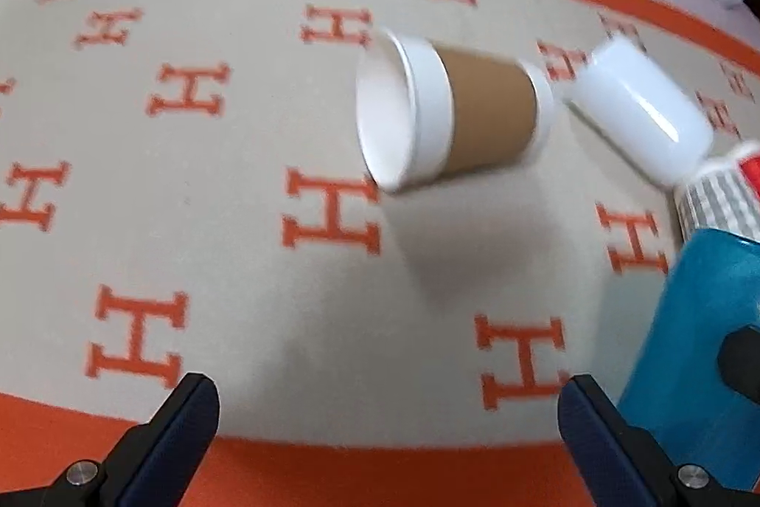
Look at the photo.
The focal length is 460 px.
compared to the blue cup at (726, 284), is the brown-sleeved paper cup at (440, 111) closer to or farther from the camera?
Farther
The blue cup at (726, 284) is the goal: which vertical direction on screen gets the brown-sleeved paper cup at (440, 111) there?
Down
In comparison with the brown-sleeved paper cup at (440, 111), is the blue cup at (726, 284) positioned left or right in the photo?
Right
